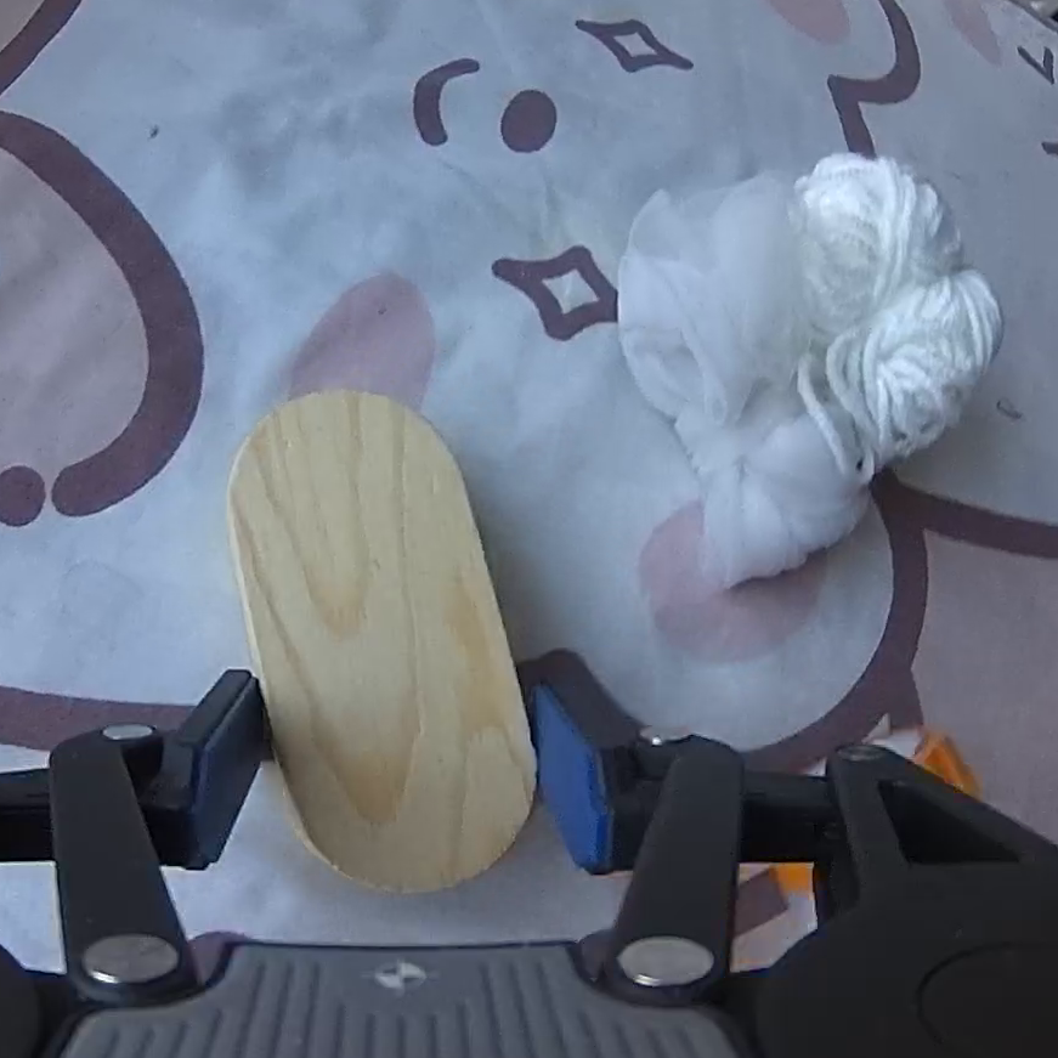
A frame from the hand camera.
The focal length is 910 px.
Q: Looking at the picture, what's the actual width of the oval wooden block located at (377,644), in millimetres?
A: Somewhere near 41 millimetres.
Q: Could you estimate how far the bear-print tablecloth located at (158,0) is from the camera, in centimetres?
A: It's about 22.8 centimetres away.
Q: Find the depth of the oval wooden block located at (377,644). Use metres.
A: Around 0.144 metres.
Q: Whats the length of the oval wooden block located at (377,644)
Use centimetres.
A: 8.7 centimetres or so.
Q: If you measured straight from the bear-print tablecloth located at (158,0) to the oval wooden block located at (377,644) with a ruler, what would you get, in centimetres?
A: Around 19.6 centimetres.
